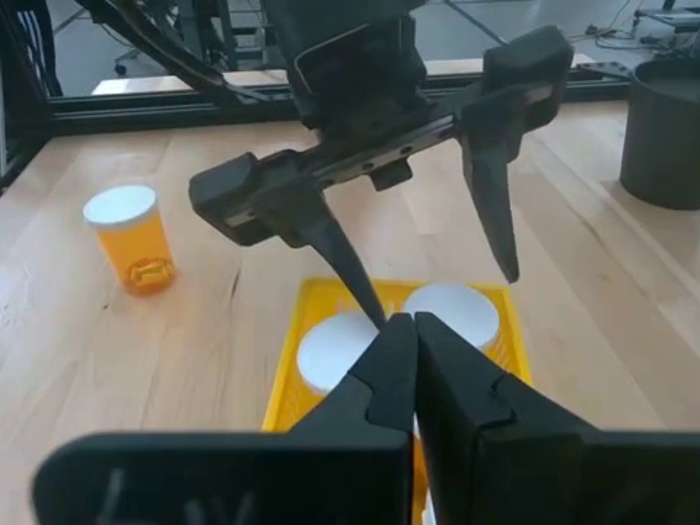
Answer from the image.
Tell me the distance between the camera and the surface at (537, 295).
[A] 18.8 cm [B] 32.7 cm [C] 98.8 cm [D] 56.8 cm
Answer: B
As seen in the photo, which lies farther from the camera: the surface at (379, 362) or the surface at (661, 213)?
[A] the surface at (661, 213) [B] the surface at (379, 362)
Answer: A
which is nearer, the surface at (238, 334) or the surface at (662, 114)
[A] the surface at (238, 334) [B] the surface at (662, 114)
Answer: A
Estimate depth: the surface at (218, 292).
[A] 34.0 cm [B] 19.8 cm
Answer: A
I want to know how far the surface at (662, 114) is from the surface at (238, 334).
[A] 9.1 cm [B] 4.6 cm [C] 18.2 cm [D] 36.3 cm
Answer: D
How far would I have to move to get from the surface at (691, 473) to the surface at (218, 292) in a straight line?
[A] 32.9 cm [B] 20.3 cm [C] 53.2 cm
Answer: A
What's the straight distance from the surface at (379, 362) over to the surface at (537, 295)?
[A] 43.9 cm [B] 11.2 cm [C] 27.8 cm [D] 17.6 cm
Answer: C
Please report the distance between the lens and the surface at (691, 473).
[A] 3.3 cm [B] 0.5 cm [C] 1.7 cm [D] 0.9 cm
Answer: A
